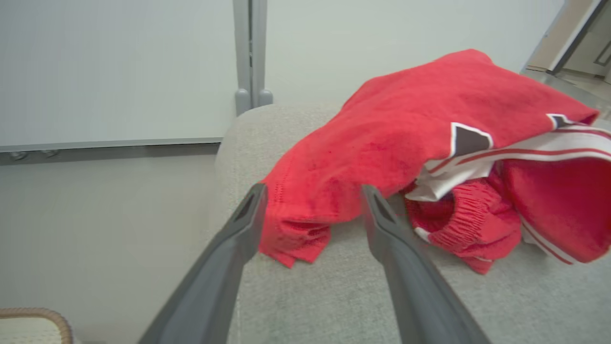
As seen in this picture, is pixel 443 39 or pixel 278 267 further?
pixel 443 39

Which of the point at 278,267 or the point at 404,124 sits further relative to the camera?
the point at 278,267

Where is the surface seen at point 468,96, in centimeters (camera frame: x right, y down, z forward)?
(11.2, -5.1, 15.7)

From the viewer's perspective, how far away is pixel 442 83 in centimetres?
16.8

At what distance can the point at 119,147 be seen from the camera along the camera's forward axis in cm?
77.1

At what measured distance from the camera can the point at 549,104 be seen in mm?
153

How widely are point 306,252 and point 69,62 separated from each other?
0.731 m

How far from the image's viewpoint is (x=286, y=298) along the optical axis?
16.4 centimetres

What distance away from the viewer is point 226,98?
0.680 metres

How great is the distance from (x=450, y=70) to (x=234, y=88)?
0.603 m

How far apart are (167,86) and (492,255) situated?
73.4cm

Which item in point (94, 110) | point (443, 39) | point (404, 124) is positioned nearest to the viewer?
point (404, 124)

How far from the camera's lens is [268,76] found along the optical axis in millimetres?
665

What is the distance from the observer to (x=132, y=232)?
55.6 cm

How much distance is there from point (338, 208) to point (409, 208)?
8.3 centimetres

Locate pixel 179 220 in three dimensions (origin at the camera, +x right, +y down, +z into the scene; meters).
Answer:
(-0.318, 0.125, 0.596)

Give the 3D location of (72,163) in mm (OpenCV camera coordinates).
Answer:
(-714, -25, 699)

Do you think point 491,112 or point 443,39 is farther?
point 443,39

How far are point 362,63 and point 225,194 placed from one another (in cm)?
62.0

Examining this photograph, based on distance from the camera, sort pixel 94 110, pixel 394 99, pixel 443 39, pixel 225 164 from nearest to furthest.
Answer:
1. pixel 394 99
2. pixel 225 164
3. pixel 94 110
4. pixel 443 39

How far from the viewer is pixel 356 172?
152 mm

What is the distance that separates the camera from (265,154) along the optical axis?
0.285 meters

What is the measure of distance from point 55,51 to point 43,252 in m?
0.457
